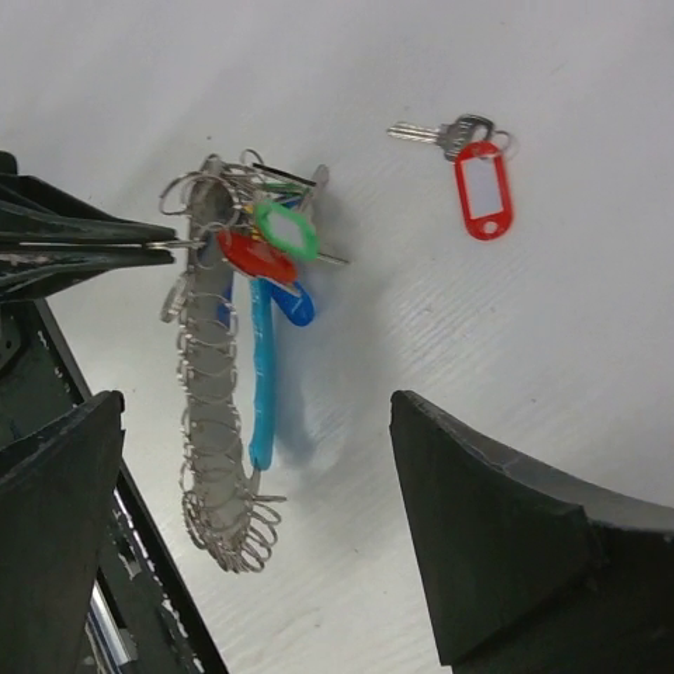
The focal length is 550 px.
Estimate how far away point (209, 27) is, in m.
0.36
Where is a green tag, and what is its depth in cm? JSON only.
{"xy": [287, 230], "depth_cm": 21.8}
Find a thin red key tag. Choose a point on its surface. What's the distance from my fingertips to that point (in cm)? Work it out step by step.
Where the fingertips would meet: pixel (257, 400), depth ≈ 14.9 cm
Thin red key tag: pixel (480, 172), depth ≈ 26.1 cm
Forward = object depth - fingertip depth = 26.1 - 14.9 = 11.2 cm
Right of the fingertips ≈ 10.6 cm
Down from the fingertips ≈ -9.7 cm
Distance = √(forward² + right² + down²) = √(11.2² + 10.6² + (-9.7)²) = 18.2 cm
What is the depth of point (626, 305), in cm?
22.7
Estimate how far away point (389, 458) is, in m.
0.27
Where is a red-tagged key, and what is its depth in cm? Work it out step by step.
Pixel: (256, 259)
Edges: (251, 276), (262, 240)
Size in the image = √((262 - 251)² + (276 - 240)²) = 38 px
True size ≈ 1.5 cm
Distance = focal length · true size / size in the image = 550 · 1.5 / 38 = 21.7 cm
